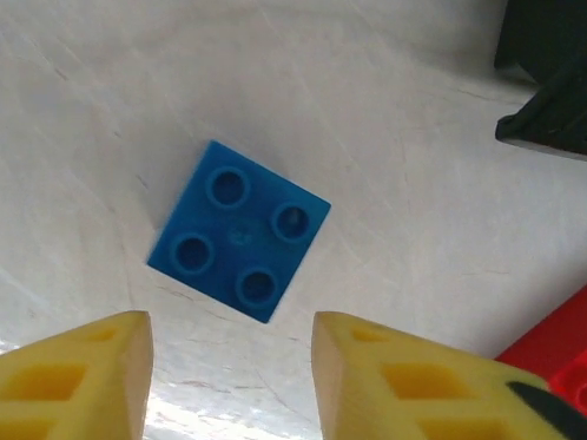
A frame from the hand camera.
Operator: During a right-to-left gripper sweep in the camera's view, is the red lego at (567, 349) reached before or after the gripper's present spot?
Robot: before
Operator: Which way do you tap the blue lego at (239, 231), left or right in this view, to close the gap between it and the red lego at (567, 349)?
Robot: right
